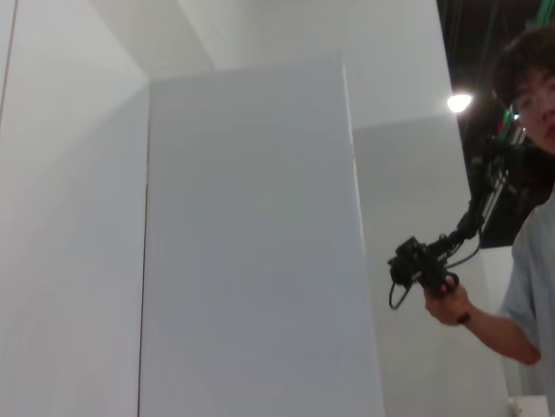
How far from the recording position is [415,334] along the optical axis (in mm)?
1877

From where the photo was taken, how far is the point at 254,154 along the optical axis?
1026 mm

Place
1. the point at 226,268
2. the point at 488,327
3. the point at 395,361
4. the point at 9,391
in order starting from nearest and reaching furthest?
the point at 9,391, the point at 226,268, the point at 488,327, the point at 395,361

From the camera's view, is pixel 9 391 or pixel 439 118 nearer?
pixel 9 391

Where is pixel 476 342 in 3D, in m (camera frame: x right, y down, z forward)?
(0.642, 0.434, 1.827)

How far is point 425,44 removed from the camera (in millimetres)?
2193

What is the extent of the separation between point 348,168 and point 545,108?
40.7 cm

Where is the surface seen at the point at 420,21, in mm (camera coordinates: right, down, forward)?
(563, -738, 2221)

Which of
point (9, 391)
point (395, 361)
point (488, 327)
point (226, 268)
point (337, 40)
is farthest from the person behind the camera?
point (337, 40)

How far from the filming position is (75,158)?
0.798 meters

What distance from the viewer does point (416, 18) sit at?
222.9 cm

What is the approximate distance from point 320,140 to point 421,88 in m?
1.269

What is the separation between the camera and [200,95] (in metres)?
1.088

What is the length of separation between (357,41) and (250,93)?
1.321 meters

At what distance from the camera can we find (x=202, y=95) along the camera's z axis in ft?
3.569

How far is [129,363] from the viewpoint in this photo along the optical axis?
2.893 ft

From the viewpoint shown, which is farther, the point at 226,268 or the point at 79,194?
the point at 226,268

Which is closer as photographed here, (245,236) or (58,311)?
(58,311)

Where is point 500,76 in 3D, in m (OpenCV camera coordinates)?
(0.449, -0.266, 1.137)

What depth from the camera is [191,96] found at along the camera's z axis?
1090mm

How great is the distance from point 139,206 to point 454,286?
67.1 cm

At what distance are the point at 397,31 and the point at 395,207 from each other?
2.389 ft

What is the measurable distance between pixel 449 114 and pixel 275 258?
4.555ft
